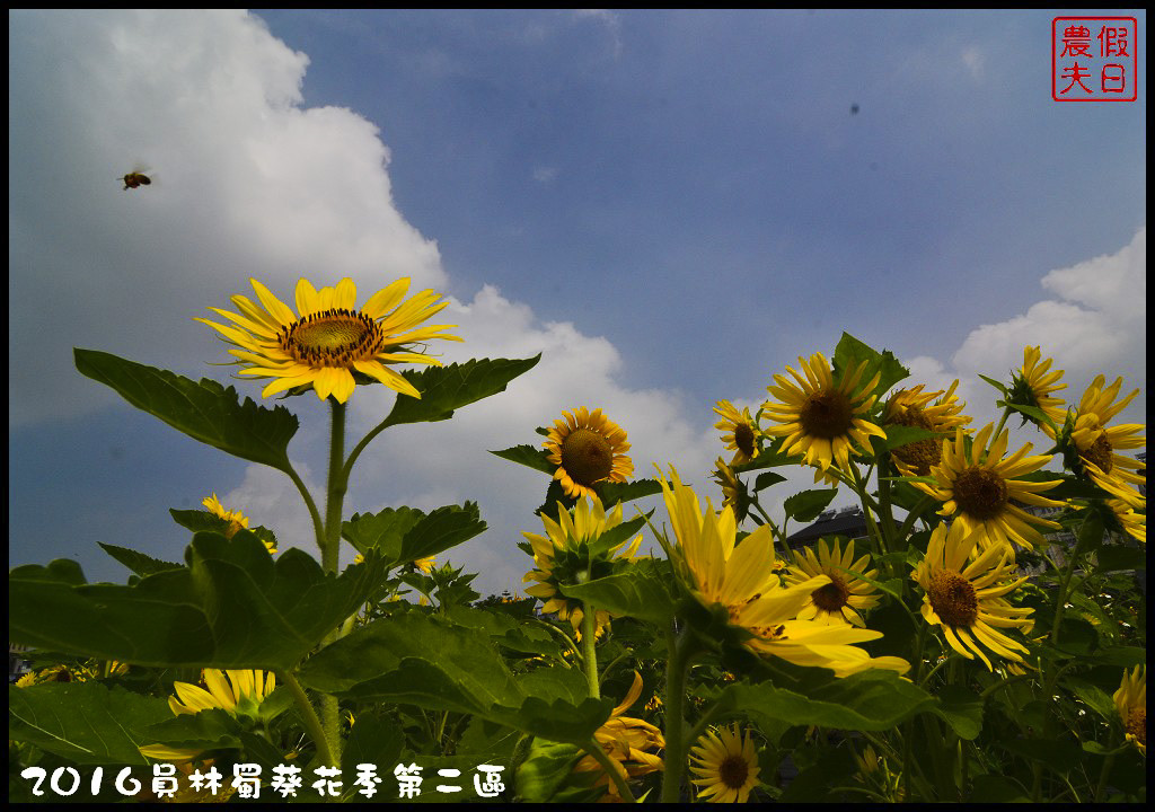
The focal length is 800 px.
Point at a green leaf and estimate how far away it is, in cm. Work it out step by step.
Location: (192, 608)
Edges: (11, 618), (376, 587)
Apparent size = sqrt((376 - 11)**2 + (618 - 587)**2) = 366 px
Real size ~ 15.5 cm
Distance = focal length * real size / apparent size = 800 * 15.5 / 366 = 33.9 cm
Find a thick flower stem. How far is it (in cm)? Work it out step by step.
Location: (676, 714)
Edges: (671, 626), (671, 802)
Apparent size = 802 - 626 = 176 px
Real size ~ 7.8 cm
Distance = focal length * real size / apparent size = 800 * 7.8 / 176 = 35.5 cm
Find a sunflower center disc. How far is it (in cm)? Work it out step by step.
Location: (331, 337)
Edges: (285, 342), (372, 333)
Apparent size = sqrt((372 - 285)**2 + (342 - 333)**2) = 87 px
Real size ~ 6.0 cm
Distance = focal length * real size / apparent size = 800 * 6.0 / 87 = 55.2 cm
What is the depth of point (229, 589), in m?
0.341
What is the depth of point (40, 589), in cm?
31.5
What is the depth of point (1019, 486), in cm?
69.2
